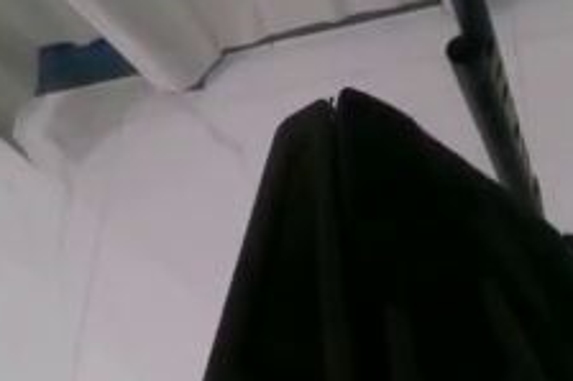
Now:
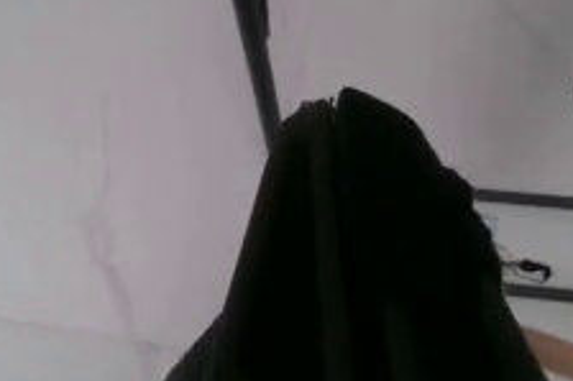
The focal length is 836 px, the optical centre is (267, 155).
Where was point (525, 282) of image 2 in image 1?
out of view
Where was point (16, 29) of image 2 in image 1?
[231, 227]
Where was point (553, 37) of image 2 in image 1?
out of view
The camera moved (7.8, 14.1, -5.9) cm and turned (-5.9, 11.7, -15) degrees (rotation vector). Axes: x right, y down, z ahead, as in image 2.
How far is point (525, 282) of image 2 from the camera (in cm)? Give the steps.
Same point in image 1: out of view, so can't triangulate
Estimated depth ~ 117.1 cm
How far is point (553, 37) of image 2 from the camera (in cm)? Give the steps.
Same point in image 1: out of view, so can't triangulate
Estimated depth ~ 135.9 cm
